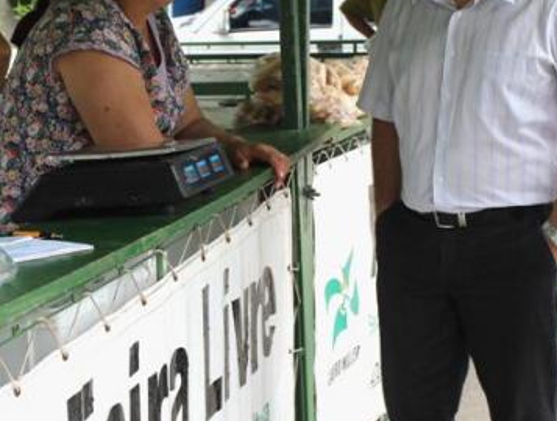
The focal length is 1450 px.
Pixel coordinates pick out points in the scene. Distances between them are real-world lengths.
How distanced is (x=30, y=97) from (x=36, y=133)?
0.10m

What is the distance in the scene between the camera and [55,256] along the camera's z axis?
291 cm

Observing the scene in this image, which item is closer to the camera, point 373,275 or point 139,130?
point 139,130

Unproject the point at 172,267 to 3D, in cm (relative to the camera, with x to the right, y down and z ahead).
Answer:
(-26, 14, 353)

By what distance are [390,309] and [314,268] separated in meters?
0.67

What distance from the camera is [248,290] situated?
4164 mm

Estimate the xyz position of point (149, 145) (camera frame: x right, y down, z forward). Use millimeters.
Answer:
(-325, -163, 3644)

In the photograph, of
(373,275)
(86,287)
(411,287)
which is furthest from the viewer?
(373,275)

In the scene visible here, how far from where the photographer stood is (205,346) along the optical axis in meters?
3.70

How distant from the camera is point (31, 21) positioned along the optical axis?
7518mm

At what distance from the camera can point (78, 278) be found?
2.81m

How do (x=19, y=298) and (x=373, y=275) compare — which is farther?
(x=373, y=275)

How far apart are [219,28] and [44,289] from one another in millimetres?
12573

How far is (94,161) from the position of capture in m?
3.45

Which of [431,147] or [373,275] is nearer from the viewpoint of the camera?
[431,147]

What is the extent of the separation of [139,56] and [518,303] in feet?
4.25

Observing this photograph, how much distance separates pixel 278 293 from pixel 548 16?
1.19m

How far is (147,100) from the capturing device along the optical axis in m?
3.74

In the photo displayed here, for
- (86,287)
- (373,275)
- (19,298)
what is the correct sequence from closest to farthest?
(19,298)
(86,287)
(373,275)

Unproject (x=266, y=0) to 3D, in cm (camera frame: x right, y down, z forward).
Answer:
(-13, -217, 1499)

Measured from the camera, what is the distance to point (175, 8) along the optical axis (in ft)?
79.4

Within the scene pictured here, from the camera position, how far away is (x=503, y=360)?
4.30 m

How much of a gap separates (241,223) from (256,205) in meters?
0.25
